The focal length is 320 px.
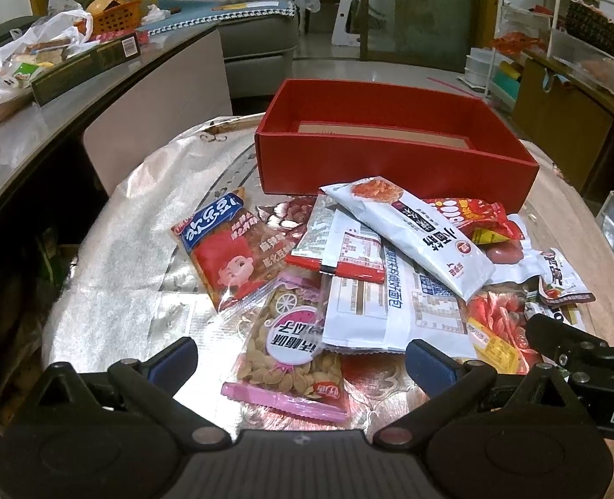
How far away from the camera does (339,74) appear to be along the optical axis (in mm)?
1427

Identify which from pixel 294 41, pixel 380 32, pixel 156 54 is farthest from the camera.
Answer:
pixel 380 32

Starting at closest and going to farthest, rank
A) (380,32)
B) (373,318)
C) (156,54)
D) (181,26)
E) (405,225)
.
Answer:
(373,318), (405,225), (156,54), (181,26), (380,32)

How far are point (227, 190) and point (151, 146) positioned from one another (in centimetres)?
18.8

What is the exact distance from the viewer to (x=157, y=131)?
422mm

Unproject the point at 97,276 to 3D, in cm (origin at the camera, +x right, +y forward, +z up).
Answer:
(-19.5, 24.9, -2.3)

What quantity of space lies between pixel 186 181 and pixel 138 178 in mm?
65

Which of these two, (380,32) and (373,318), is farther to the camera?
(380,32)

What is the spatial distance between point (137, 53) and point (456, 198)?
0.509 m

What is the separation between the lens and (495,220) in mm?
235

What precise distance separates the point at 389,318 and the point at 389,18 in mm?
2003

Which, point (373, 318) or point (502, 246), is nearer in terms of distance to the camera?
point (373, 318)

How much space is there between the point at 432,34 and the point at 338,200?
1.929 metres

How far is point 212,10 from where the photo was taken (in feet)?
2.348

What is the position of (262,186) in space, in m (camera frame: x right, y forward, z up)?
(-0.045, 0.313, 0.063)

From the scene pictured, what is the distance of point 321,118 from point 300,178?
0.176m

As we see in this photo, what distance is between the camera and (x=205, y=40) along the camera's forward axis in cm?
55.9

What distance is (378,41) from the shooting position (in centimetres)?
160.4

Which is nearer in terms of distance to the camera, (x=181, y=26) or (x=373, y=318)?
(x=373, y=318)

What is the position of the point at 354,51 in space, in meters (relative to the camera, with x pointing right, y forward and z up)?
(0.325, 1.827, 1.340)

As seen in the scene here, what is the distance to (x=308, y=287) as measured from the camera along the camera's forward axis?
0.212m

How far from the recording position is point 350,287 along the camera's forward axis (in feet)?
0.611

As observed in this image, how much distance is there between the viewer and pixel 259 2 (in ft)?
2.432
